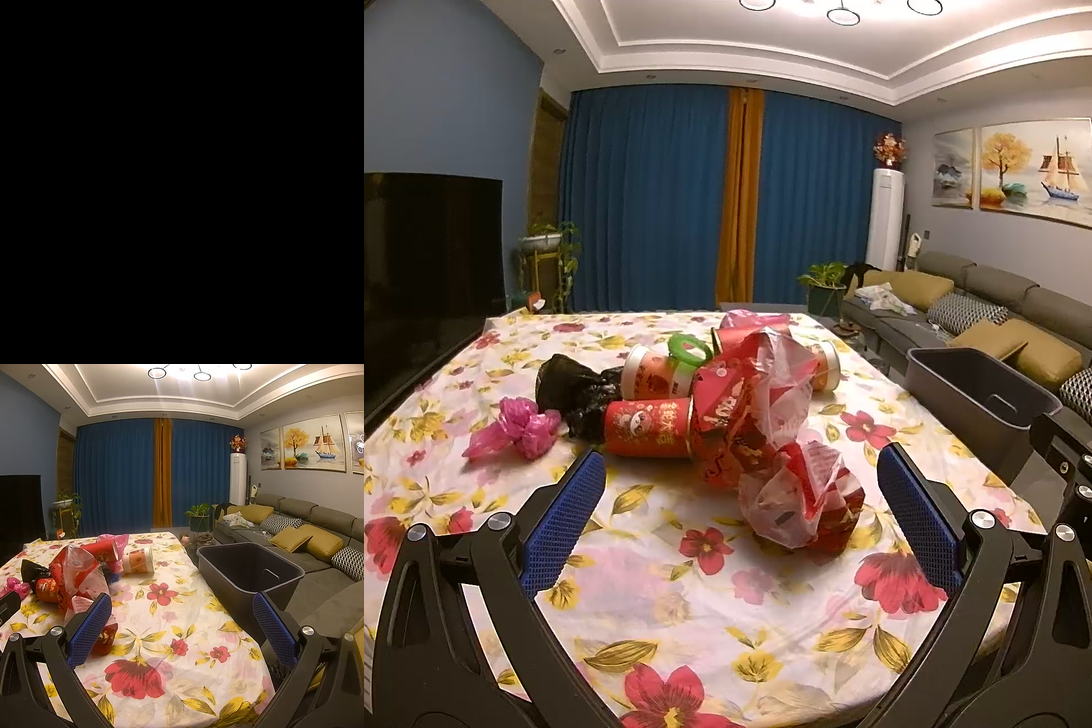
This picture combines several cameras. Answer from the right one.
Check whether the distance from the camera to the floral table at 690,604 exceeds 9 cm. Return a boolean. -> True
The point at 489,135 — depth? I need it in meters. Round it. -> I'd say 1.31 m.
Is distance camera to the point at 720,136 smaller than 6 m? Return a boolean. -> True
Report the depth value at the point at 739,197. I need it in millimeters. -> I'd estimate 3003 mm.
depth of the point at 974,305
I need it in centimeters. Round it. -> Around 184 cm.
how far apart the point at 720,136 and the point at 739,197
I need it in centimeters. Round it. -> They're about 66 cm apart.
